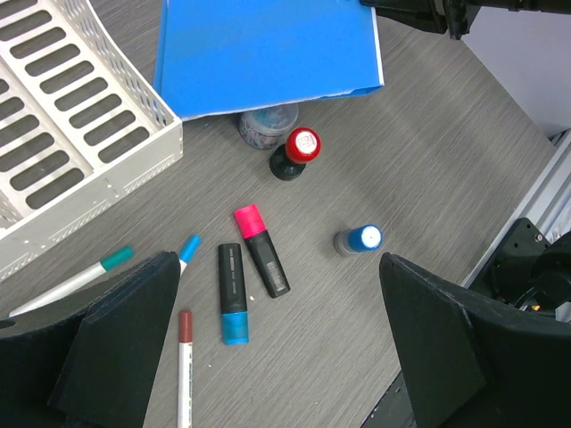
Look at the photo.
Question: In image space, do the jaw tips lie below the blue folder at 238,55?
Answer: yes

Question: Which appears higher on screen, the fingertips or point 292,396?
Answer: the fingertips

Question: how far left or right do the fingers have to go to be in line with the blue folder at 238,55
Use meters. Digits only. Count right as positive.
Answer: -0.044

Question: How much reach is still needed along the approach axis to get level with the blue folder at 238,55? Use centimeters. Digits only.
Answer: 27.9

